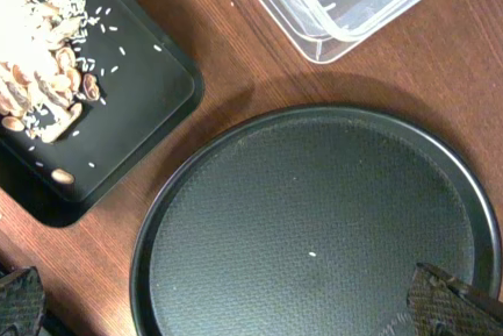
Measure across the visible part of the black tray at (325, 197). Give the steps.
True size ~ 34.3 cm
Opposite edges: (141, 231), (499, 233)
Size in the image = sqrt((499 - 141)**2 + (233 - 231)**2) = 358 px
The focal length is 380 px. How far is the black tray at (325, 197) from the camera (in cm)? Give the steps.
Depth = focal length * true size / size in the image = 380 * 34.3 / 358 = 36.4 cm
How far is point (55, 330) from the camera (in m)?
0.358
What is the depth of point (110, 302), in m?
0.379
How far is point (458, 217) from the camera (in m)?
0.376
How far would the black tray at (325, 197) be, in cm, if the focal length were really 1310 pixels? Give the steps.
Depth = focal length * true size / size in the image = 1310 * 34.3 / 358 = 125.5 cm
